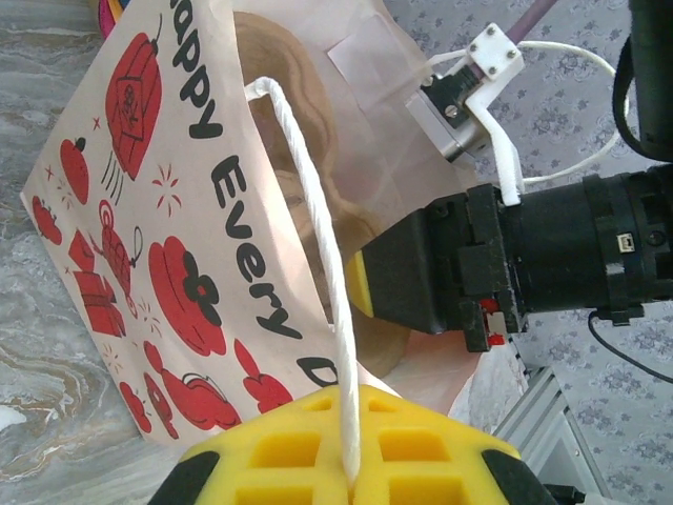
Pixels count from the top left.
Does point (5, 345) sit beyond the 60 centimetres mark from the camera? No
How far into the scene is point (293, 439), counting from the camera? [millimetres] 71
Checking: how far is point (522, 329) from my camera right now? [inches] 6.5
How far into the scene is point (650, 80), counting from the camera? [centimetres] 13.7
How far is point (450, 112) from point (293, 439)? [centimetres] 15.9
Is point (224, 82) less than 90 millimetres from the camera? No
